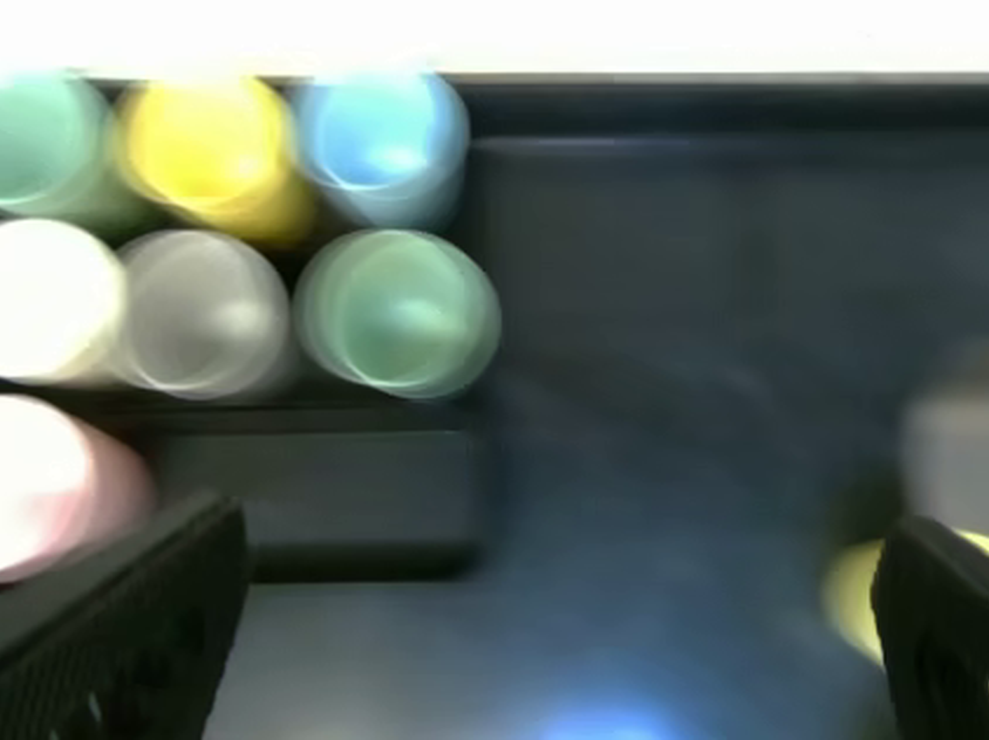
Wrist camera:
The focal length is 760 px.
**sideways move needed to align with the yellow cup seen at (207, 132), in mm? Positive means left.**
172

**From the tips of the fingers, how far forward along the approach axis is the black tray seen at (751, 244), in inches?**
14.6

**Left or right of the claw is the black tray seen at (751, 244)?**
right

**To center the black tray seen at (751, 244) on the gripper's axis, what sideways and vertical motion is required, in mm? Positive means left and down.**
-115, 91

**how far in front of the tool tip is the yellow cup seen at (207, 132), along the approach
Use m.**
0.289

